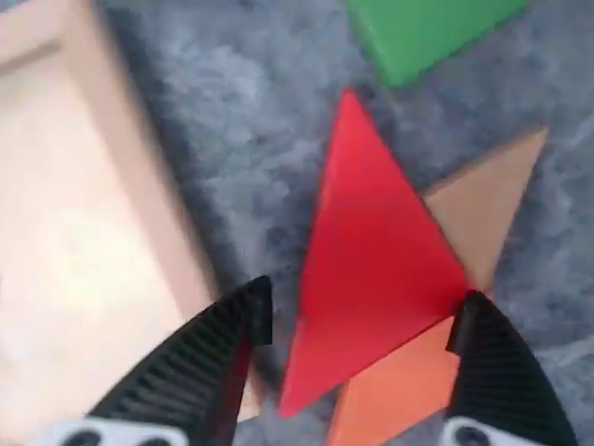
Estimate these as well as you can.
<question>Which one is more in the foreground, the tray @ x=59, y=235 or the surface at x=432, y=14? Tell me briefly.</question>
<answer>The surface at x=432, y=14 is nearer the lens.</answer>
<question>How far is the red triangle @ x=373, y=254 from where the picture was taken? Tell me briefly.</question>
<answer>Looks like 5 inches.</answer>
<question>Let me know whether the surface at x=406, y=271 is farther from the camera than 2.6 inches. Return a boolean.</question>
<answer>true</answer>
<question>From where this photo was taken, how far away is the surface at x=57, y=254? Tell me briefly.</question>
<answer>5 inches from the camera.</answer>
